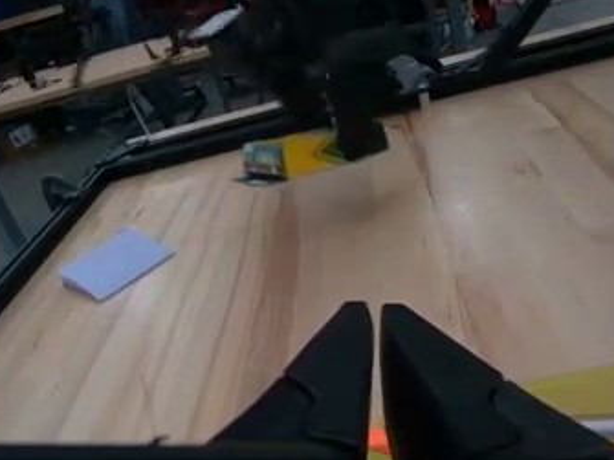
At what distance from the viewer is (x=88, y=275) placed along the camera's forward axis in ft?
1.832

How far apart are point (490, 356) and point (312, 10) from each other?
272 mm

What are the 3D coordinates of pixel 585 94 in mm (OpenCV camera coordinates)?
(287, -140, 599)

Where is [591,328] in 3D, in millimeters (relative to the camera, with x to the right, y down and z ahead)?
(153, 53, 313)

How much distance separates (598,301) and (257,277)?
0.241 m

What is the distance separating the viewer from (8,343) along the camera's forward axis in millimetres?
486

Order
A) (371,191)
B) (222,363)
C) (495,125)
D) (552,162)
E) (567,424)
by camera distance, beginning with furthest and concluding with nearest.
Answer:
(495,125) → (371,191) → (552,162) → (222,363) → (567,424)

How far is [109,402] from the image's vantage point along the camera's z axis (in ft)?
1.222

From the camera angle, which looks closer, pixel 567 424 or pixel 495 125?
pixel 567 424

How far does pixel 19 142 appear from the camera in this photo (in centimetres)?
442.3

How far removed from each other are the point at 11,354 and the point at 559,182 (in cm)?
44.7

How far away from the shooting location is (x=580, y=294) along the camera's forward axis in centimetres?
33.9

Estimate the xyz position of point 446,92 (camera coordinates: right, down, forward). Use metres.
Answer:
(0.169, -0.166, 0.713)

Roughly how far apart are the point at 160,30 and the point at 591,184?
3.513m

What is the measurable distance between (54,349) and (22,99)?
2.314 m

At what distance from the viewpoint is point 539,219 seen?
0.419 meters

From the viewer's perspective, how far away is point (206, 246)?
53.9cm

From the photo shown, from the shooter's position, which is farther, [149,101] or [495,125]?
[149,101]

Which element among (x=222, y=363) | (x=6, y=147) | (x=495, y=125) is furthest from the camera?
(x=6, y=147)

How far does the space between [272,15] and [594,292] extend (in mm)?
287

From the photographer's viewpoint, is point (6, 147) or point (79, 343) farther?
point (6, 147)

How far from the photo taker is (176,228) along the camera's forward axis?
0.594 metres

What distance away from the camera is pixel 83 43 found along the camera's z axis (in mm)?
3318
